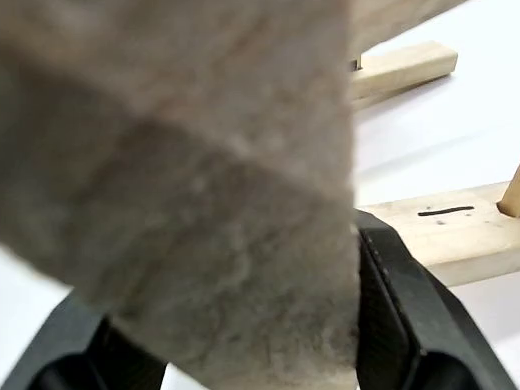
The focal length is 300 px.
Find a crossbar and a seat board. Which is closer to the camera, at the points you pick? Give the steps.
Crossbar: at (460, 228), depth ≈ 13.8 cm
Seat board: at (201, 173), depth ≈ 4.6 cm
Compare the depths: 4.6 < 13.8
Closer: seat board
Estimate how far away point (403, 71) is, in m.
0.248
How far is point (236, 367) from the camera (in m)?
0.063
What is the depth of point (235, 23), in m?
0.038
